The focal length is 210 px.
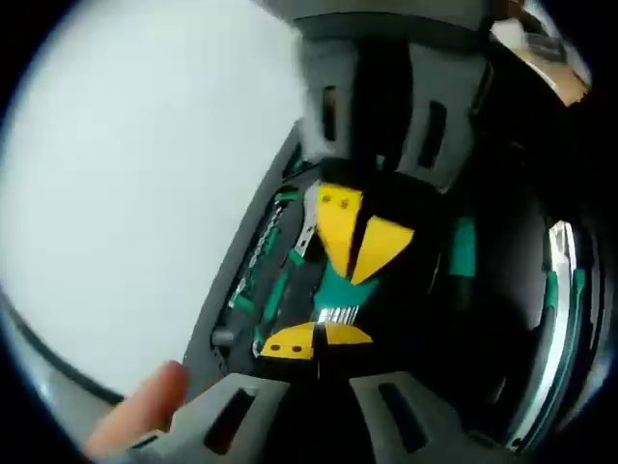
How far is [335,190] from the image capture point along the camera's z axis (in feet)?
0.30

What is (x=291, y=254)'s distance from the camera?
197 mm

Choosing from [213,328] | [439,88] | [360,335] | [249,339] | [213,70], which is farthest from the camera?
[213,70]

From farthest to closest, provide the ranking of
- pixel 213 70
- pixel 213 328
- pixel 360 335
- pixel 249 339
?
pixel 213 70
pixel 213 328
pixel 249 339
pixel 360 335

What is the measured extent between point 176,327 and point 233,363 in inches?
15.92

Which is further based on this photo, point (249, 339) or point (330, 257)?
point (249, 339)

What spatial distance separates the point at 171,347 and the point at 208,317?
21.4 cm

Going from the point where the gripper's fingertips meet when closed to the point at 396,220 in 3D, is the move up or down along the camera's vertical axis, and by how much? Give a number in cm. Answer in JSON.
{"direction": "up", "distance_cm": 5.5}

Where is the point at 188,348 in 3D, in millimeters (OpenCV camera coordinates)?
(-337, 314, 410)

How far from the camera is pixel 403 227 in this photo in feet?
0.27

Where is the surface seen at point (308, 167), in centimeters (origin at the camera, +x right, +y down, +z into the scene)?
(-0.8, -9.0, 27.9)

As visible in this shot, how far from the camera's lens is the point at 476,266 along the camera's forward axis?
0.07 meters

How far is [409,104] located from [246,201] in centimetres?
56.5

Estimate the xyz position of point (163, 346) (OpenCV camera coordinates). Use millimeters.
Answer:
(-420, 320, 388)

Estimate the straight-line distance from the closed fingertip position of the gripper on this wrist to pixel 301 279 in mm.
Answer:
42

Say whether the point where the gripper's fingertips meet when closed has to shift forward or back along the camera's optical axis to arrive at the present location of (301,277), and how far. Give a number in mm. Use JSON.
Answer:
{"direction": "forward", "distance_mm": 42}

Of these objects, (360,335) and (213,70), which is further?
(213,70)

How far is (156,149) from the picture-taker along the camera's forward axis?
39.7 cm

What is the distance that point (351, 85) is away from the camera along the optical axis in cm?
6.4

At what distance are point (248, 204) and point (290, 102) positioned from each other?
439 mm

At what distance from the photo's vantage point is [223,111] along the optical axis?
51.7cm

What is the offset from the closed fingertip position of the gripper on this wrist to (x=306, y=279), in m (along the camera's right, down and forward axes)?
(-0.003, -0.012, 0.035)

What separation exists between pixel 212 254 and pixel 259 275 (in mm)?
351

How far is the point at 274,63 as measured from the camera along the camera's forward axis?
0.62 meters

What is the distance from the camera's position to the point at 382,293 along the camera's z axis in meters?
0.11

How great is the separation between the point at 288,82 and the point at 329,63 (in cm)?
82.0

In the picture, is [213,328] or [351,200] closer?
[351,200]
